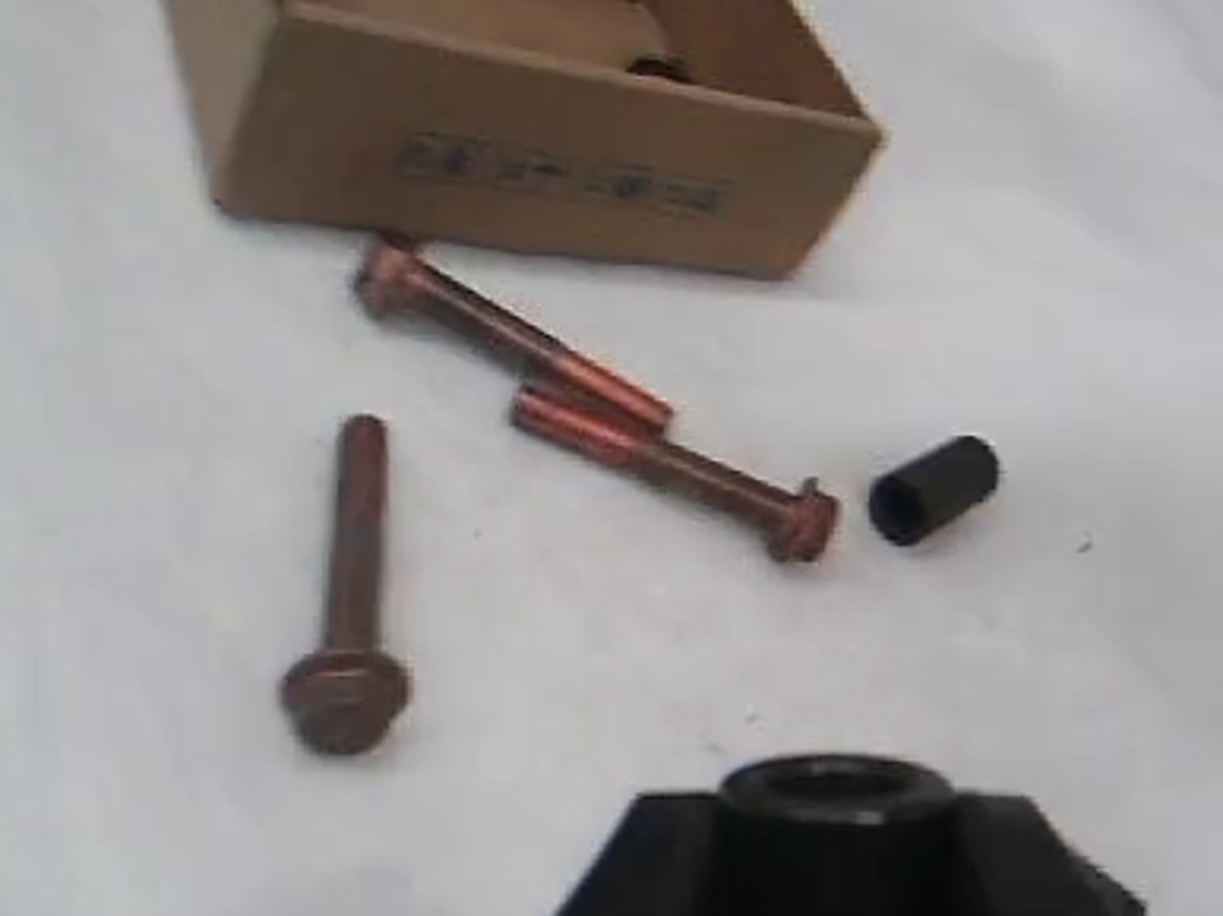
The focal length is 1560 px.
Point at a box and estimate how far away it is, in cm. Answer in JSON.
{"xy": [548, 150], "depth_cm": 34.8}
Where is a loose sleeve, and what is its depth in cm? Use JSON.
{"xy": [933, 491], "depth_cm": 36.2}
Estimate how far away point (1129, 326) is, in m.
0.498
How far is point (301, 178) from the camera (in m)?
0.326
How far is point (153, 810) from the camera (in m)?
0.237
